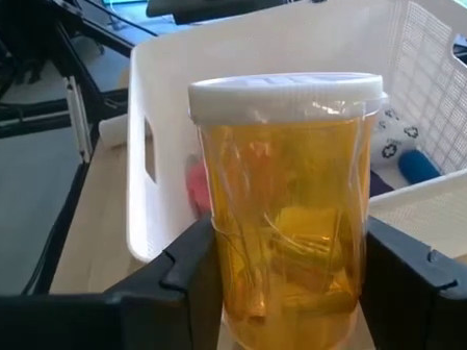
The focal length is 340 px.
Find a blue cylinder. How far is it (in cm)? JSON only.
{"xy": [418, 167], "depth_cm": 46.2}
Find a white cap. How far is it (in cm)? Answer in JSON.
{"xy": [287, 98], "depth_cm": 6.6}
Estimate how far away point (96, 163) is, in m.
0.594
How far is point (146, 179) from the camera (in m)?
0.288
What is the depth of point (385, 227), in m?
0.089
